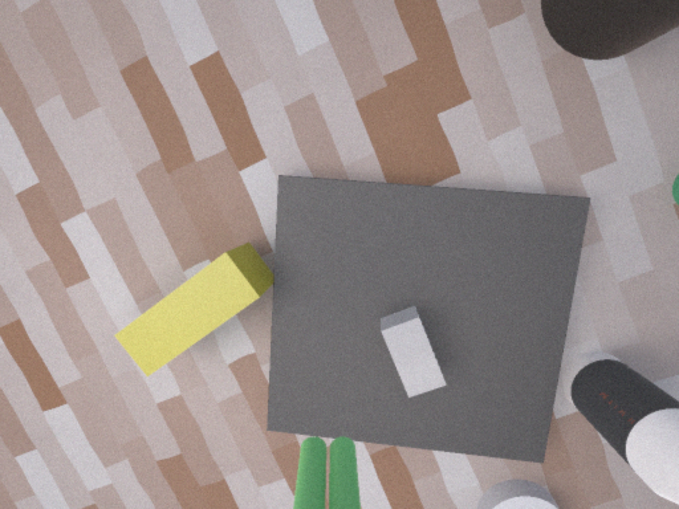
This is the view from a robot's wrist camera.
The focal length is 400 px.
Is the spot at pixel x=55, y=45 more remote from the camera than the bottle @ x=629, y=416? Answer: Yes.
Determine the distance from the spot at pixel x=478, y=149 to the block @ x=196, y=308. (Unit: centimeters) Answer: 23.2
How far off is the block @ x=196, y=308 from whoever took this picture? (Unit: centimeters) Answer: 27.7
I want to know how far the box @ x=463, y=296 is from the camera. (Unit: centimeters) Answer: 29.2
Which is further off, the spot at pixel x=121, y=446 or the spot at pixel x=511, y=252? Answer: spot at pixel x=121, y=446
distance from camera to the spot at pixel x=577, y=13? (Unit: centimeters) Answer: 24.1
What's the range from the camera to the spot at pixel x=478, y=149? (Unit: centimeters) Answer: 29.3
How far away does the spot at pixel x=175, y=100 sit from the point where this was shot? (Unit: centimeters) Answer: 30.6
